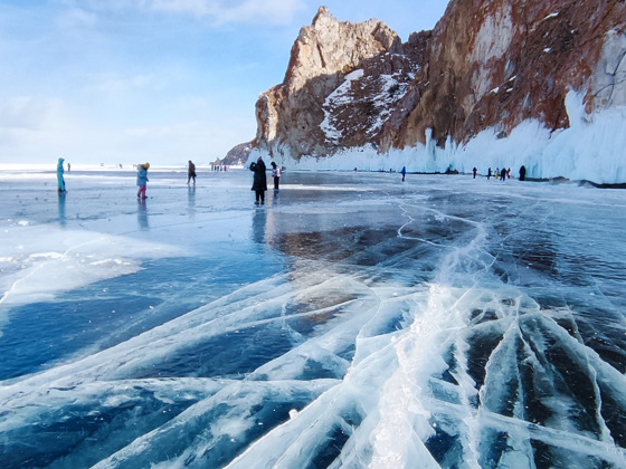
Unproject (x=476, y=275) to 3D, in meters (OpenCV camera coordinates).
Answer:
(1.88, 0.47, 4.71)

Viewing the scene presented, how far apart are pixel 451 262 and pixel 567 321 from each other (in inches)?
79.1

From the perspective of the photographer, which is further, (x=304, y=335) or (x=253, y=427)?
(x=304, y=335)

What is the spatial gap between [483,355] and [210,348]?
1810 millimetres

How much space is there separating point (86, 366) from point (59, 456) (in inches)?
33.3

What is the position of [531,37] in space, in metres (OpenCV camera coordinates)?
(18.93, -17.09, 35.60)

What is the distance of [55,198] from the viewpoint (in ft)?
48.9

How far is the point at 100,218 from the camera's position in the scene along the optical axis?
30.4ft

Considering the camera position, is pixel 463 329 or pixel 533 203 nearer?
pixel 463 329

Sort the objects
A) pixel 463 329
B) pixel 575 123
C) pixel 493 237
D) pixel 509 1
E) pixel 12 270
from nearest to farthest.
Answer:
pixel 463 329 → pixel 12 270 → pixel 493 237 → pixel 575 123 → pixel 509 1

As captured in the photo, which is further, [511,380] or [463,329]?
[463,329]

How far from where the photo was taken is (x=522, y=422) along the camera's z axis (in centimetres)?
199

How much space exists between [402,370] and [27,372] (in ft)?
7.36

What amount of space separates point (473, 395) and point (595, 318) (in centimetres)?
188

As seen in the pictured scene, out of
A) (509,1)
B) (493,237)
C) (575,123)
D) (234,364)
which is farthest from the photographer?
(509,1)

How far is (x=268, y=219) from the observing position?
9.55 m

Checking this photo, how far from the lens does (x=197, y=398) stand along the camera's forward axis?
85.0 inches

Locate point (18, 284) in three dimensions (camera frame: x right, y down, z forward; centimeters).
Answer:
(-295, 50, 403)

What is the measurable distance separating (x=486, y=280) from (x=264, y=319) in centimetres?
259

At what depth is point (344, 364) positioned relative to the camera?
2547 millimetres

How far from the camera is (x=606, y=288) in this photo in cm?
427

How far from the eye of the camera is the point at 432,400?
7.09ft

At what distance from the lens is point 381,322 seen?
3242mm
